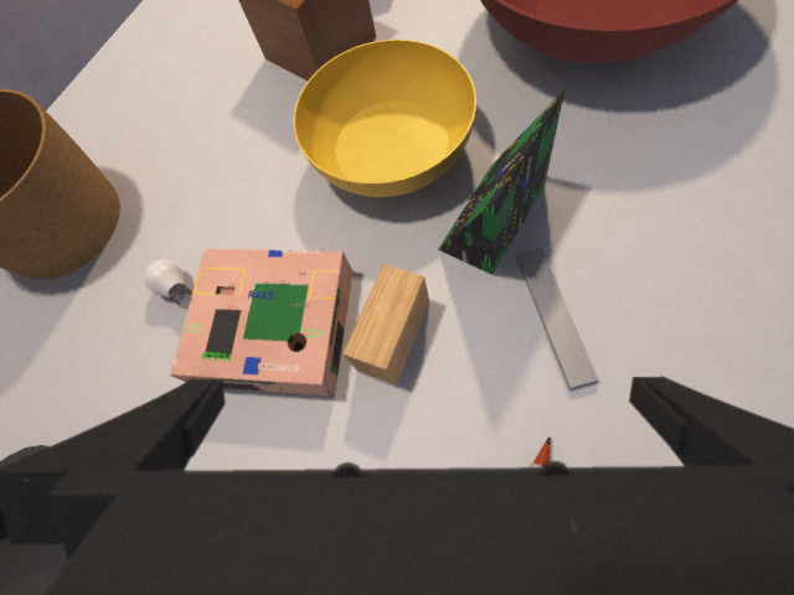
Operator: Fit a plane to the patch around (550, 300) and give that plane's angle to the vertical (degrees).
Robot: 90 degrees
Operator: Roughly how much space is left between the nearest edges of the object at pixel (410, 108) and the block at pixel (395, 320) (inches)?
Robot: 1.9 inches
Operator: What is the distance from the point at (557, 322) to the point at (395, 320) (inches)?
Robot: 3.6 inches
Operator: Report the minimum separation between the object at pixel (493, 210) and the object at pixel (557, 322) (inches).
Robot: 0.3 inches
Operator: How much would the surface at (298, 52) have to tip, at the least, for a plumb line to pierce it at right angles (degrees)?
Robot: 90 degrees
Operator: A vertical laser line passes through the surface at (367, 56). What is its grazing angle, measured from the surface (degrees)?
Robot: 10 degrees
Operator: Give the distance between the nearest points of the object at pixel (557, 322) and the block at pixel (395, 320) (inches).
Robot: 2.2 inches
